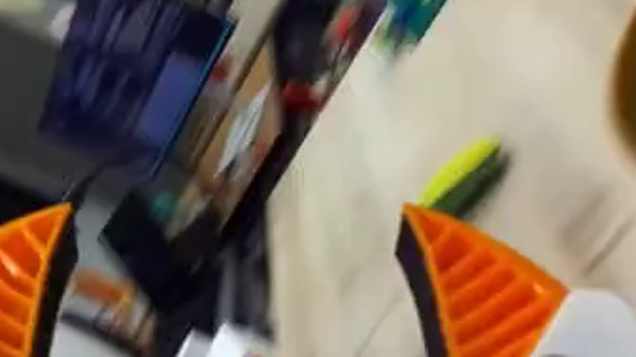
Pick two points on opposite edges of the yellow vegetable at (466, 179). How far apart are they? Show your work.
Actual size: about 3.8 cm
Endpoints: (449, 163), (485, 196)
Size in pixels = sqrt((485 - 449)^2 + (196 - 163)^2) = 49 px
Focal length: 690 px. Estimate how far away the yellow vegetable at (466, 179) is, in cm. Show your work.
Distance = focal length * actual size / size in pixels = 690 * 3.8 / 49 = 53.5 cm
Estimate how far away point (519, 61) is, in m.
0.55
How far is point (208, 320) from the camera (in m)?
1.14
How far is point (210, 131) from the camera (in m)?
2.05
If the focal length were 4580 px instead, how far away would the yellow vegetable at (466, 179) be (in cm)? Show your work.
Distance = focal length * actual size / size in pixels = 4580 * 3.8 / 49 = 355.2 cm
